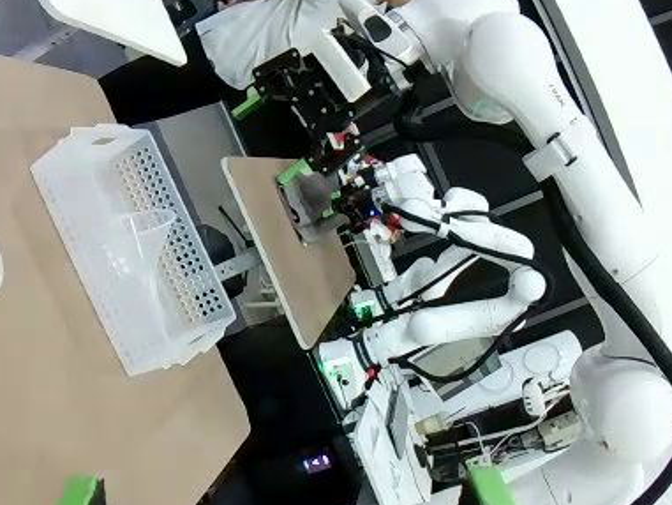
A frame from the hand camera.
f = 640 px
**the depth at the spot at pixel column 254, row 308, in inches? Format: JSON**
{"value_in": 113}

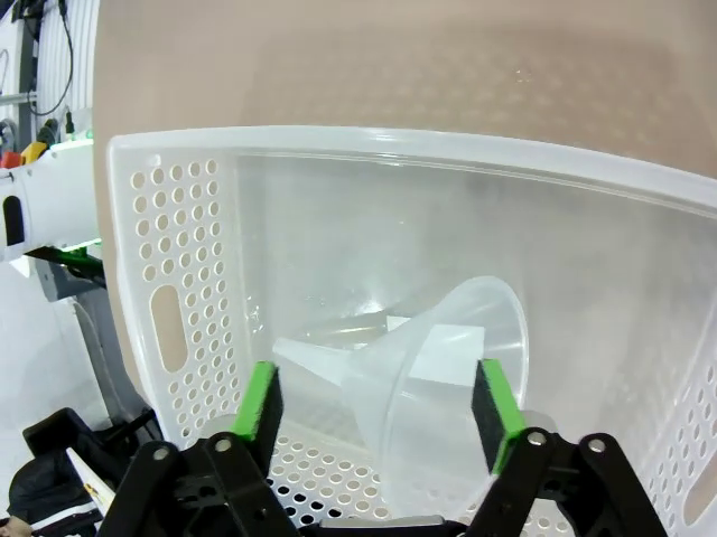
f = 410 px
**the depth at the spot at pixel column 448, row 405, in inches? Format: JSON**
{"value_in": 8}

